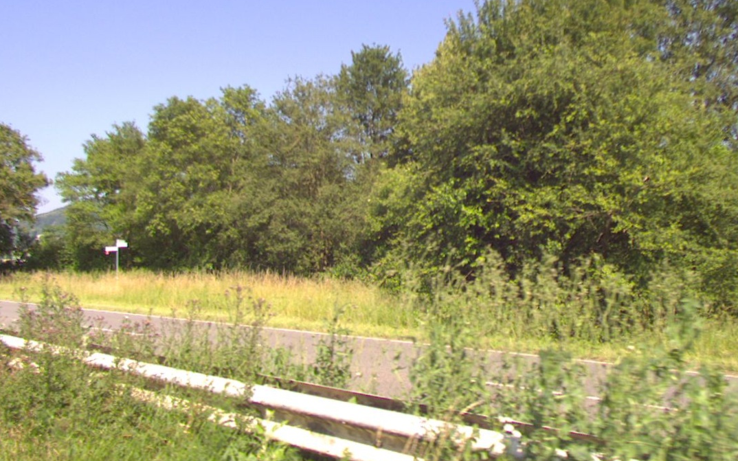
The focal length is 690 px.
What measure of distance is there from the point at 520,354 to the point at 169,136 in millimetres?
37613

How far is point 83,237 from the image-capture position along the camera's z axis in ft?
176

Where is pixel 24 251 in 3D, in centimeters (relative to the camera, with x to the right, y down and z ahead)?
(-3261, 194, 6602)

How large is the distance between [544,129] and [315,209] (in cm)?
1951

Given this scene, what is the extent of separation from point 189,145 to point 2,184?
1231cm

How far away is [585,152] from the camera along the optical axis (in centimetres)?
1527

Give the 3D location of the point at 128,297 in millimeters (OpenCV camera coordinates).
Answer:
(-9518, 2580, 27411)

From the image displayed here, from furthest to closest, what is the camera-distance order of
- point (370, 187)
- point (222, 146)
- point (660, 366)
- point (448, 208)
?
point (222, 146) → point (370, 187) → point (448, 208) → point (660, 366)

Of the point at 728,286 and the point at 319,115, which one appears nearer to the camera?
the point at 728,286

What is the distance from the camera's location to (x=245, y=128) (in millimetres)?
38321

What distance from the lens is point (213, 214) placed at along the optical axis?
1550 inches

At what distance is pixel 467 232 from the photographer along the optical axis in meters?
16.7

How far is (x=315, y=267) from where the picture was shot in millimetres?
37764

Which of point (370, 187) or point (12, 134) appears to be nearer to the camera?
point (370, 187)

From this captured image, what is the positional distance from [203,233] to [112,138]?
520 inches

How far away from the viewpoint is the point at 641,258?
45.2 ft

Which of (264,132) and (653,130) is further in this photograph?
(264,132)

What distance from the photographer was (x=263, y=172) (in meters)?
39.1

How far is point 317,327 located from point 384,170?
69.3 ft

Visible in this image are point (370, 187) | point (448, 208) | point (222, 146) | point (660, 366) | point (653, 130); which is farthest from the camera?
point (222, 146)

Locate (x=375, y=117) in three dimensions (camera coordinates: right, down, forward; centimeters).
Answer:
(38, -601, 3754)

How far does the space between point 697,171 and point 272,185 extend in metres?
25.6

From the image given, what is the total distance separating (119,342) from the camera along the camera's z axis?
13.9 meters
